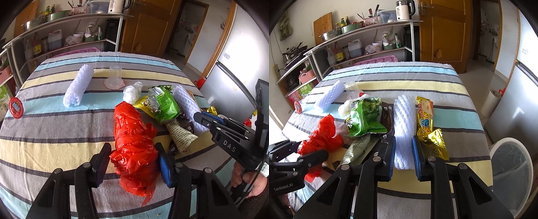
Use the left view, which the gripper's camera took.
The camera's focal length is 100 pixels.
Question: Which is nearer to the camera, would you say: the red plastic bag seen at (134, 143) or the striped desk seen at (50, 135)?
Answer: The red plastic bag.

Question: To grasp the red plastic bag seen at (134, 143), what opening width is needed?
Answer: 4.7 centimetres.

